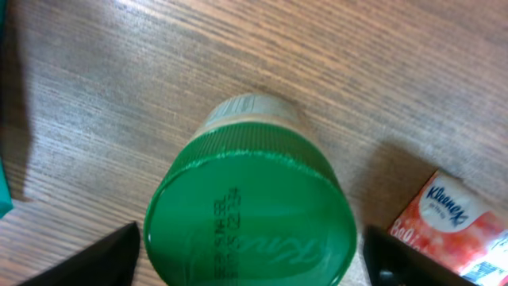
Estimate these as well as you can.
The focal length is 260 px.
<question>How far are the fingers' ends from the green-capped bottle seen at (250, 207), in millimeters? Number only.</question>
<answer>25</answer>
